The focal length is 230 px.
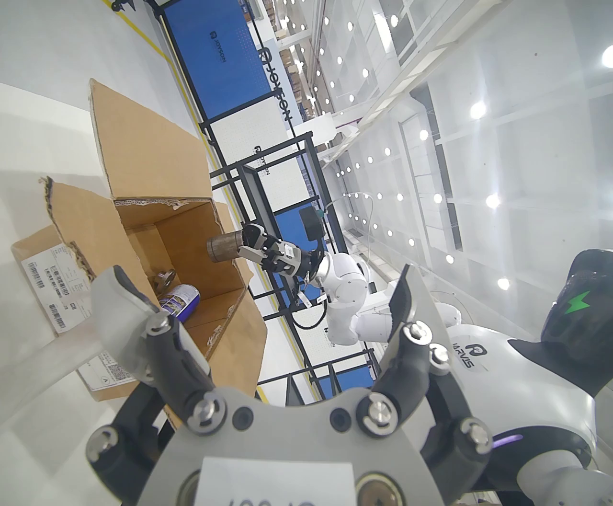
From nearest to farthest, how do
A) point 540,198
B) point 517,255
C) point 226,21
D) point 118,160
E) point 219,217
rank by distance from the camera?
1. point 118,160
2. point 219,217
3. point 226,21
4. point 540,198
5. point 517,255

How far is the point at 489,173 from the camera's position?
12.832ft

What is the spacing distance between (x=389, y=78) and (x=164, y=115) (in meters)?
4.315

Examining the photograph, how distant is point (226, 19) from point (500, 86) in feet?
13.791

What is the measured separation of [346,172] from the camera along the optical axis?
21.294 feet

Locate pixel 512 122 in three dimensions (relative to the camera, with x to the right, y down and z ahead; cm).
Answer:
(352.8, -216.2, 338.7)

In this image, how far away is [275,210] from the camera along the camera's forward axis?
327.2cm

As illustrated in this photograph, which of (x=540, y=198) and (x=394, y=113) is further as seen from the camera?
(x=394, y=113)

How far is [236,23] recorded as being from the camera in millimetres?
2619

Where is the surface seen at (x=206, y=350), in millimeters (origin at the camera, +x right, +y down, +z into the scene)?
(-126, 135, 331)

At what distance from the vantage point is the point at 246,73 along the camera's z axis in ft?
9.097

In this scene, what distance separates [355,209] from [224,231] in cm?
649.1

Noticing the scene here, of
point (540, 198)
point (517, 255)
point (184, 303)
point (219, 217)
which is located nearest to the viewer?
point (184, 303)

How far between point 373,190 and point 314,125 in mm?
2602

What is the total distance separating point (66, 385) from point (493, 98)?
5552 millimetres

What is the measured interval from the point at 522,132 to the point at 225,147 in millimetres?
4566

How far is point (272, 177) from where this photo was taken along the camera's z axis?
315.4cm

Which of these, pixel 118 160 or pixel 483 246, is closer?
pixel 118 160

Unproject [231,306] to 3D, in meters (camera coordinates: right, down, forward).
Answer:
(-0.127, 0.101, 0.469)

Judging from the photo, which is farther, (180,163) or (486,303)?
(486,303)

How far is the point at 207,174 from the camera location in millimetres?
499

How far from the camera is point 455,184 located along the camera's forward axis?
175.93 inches

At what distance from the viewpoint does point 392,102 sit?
477.4 centimetres
